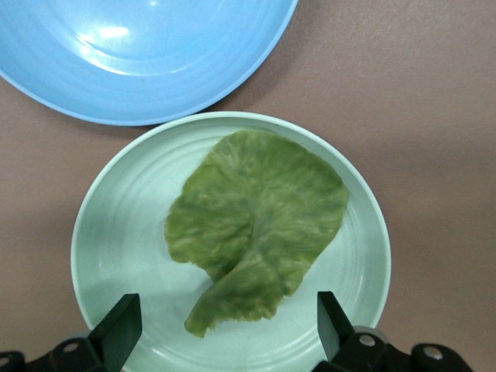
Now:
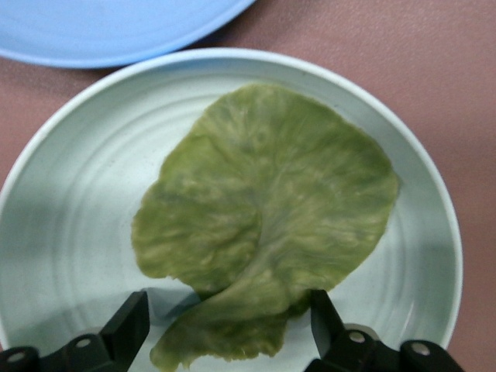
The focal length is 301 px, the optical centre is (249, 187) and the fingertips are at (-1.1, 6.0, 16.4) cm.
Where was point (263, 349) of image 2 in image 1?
[263, 314]
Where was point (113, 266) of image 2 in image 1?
[149, 255]
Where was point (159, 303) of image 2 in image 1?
[183, 281]
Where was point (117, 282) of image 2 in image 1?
[152, 266]
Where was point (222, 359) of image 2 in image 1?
[236, 321]
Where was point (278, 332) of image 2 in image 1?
[272, 301]
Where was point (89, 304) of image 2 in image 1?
[132, 281]
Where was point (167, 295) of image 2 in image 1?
[188, 275]
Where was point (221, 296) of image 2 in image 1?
[229, 275]
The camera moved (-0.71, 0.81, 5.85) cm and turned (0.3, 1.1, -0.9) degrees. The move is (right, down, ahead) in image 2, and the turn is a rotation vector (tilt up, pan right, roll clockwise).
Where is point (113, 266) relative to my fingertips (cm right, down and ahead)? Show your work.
Match in image 1: (149, 255)
Lens distortion: small
Corrected for the turn = (149, 255) rotated by (-0.3, -1.1, 0.9) degrees = (141, 255)
Parallax in x = 141 − 113 = 28 px
Pixels from centre = 141 − 249 = -108 px
Depth = (focal length × move right − pixels from centre × move ahead) / parallax = (301 × (-0.71) − (-108) × 5.85) / 28 = (-213.71 − (-631.8)) / 28 = 418.09 / 28 = 14.9 cm
Right of the camera = (x − centre x) × depth / focal length = (113 − 249) × 14.9 / 301 = -6.7 cm
Down from the camera = (y − centre y) × depth / focal length = (266 − 187) × 14.9 / 301 = 3.9 cm
From the fingertips = (right, down, depth) − fingertips = (-6.7, 3.9, 14.9) − (-1.1, 6.0, 16.4) = (-5.6, -2.1, -1.5) cm
Is that point where the fingertips would close? no
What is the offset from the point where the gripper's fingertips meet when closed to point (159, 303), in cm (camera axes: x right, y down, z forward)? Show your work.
Match in image 1: (183, 281)
Lens distortion: small
Corrected for the turn = (183, 281) rotated by (-0.3, -1.1, 0.9) degrees = (175, 282)
Parallax in y = 282 − 303 = -21 px
Pixels from centre = 282 − 187 = 95 px
Depth = (focal length × move down − pixels from centre × move ahead) / parallax = (301 × 0.81 − 95 × 5.85) / (-21) = (243.81 − 555.75) / (-21) = -311.94 / (-21) = 14.9 cm
Right of the camera = (x − centre x) × depth / focal length = (159 − 249) × 14.9 / 301 = -4.5 cm
Down from the camera = (y − centre y) × depth / focal length = (303 − 187) × 14.9 / 301 = 5.7 cm
From the fingertips = (right, down, depth) − fingertips = (-4.5, 5.7, 14.9) − (-1.1, 6.0, 16.4) = (-3.4, -0.3, -1.5) cm
Is that point where the fingertips would close? maybe
